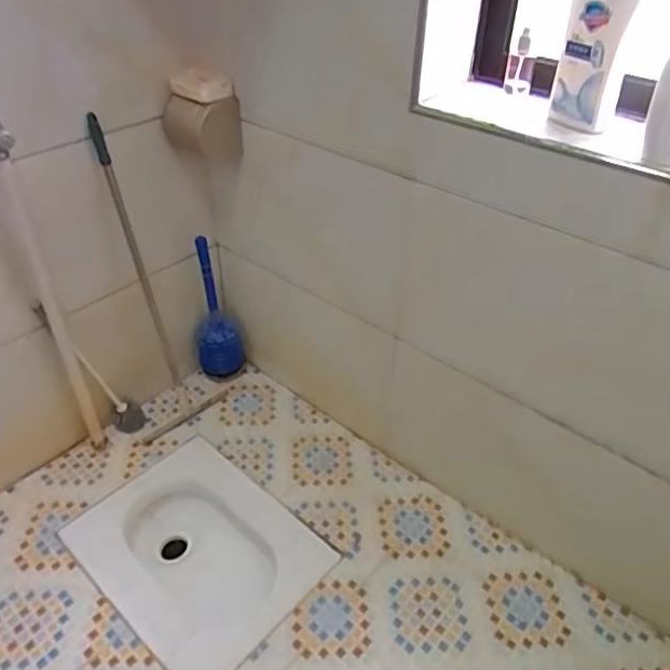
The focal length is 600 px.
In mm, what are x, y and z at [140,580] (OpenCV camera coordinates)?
(-440, 556, 1379)

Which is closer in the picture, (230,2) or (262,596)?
(230,2)

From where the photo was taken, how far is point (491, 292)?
1242 millimetres

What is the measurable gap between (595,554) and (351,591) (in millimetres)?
733

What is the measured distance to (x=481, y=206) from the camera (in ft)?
3.56

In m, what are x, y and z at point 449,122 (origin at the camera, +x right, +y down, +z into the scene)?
(0.202, -0.375, 1.055)

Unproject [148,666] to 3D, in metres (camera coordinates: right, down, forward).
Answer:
(-0.377, 0.667, 1.234)

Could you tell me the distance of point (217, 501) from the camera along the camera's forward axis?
158.6 cm

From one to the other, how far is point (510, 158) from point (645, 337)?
40.4 centimetres

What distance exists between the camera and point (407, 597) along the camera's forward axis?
1363mm

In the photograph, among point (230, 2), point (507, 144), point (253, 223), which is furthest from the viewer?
point (253, 223)

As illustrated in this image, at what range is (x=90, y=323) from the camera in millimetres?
1619

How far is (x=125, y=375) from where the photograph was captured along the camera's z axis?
1.66 metres

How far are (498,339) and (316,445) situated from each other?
604mm

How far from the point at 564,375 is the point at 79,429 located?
1220 millimetres

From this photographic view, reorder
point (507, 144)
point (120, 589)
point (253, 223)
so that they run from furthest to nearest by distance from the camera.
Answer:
point (253, 223)
point (120, 589)
point (507, 144)

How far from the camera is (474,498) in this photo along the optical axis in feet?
6.00

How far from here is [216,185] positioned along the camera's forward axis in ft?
4.95

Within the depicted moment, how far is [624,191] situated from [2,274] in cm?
121.9

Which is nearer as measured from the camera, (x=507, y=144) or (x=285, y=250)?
(x=507, y=144)

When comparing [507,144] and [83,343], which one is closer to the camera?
[507,144]

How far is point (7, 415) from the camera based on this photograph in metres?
1.56

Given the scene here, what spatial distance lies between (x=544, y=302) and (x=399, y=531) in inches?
26.16
